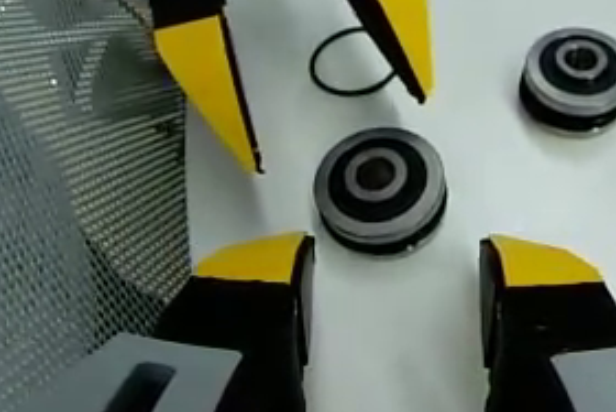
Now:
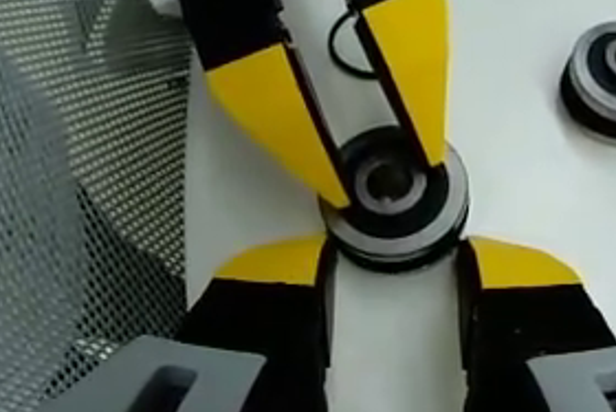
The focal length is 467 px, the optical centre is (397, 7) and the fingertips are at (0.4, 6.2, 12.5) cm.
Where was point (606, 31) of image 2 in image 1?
[556, 38]
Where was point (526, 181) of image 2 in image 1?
[493, 172]
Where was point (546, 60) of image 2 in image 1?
[505, 64]
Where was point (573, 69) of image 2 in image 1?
[528, 72]
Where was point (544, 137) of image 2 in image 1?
[505, 132]
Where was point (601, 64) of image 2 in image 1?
[553, 66]
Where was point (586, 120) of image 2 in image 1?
[542, 115]
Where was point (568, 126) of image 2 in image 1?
[527, 122]
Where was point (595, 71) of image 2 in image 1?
[547, 72]
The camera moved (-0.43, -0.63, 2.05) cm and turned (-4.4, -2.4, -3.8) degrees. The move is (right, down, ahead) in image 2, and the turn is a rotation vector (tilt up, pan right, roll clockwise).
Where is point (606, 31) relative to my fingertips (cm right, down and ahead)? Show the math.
Match in image 1: (556, 38)
Lens distortion: too large to triangulate
Depth: about 15.1 cm
Right of the camera: about 7.3 cm
Down from the camera: about 0.8 cm
From the fingertips = (right, down, depth) - fingertips = (7.3, 0.8, 15.1) - (0.4, 6.2, 12.5) = (6.9, -5.4, 2.6) cm
If I closed now, would that point be between the fingertips? no
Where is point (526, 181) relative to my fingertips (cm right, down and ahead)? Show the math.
Match in image 1: (493, 172)
Lens distortion: large, but it mostly cancels out here
Without the rotation = (493, 172) rotated by (4.4, 2.4, 3.8) degrees = (501, 140)
Disparity in y = 140 - 181 = -41 px
Pixels from centre = 140 - 7 = 133 px
Depth = (focal length * move down - pixels from centre * move ahead) / disparity = (467 * (-0.63) - 133 * 2.05) / (-41) = (-294.21 - 272.65) / (-41) = -566.86 / (-41) = 13.8 cm
Right of the camera: about 4.1 cm
Down from the camera: about 5.6 cm
From the fingertips = (right, down, depth) - fingertips = (4.1, 5.6, 13.8) - (0.4, 6.2, 12.5) = (3.7, -0.6, 1.3) cm
If I closed now, would that point be between the fingertips? maybe
